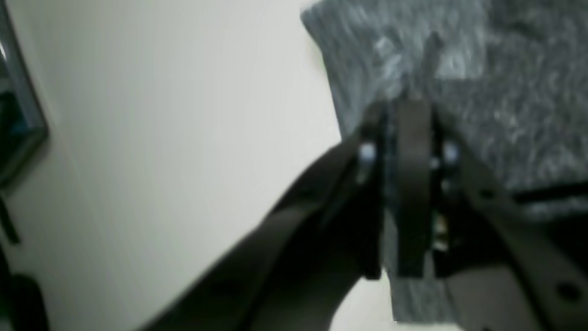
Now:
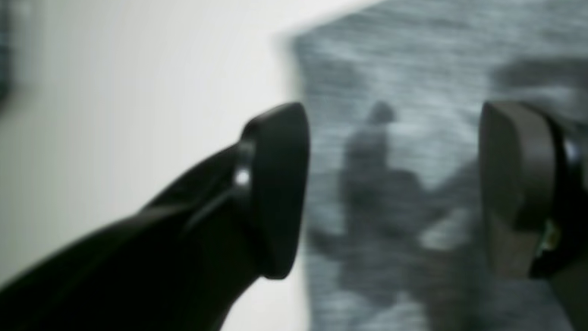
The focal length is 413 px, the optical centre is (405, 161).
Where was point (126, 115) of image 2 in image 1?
[161, 128]
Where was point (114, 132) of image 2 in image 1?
[154, 147]
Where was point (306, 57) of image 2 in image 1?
[330, 30]
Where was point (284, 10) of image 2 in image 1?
out of view
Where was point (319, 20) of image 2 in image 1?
out of view
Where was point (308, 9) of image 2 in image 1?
out of view
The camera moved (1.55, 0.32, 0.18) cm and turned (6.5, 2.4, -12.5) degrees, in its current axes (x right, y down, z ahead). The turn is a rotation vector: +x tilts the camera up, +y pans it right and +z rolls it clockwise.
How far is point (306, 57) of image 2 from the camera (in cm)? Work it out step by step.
Same point in image 1: (330, 30)
Lens distortion: small
Without the rotation = (330, 30) rotated by (-6.5, -2.4, 12.5) degrees = (339, 64)
Shift in x = 339 - 306 = 33 px
Pixels from centre = 339 - 405 = -66 px
Depth = (focal length * move right - pixels from centre * move ahead) / shift = (413 * 1.55 - (-66) * 0.18) / 33 = (640.15 - (-11.88)) / 33 = 652.03 / 33 = 19.8 cm
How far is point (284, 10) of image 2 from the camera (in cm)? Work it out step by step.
Same point in image 1: out of view, so can't triangulate
Depth ≈ 21.1 cm
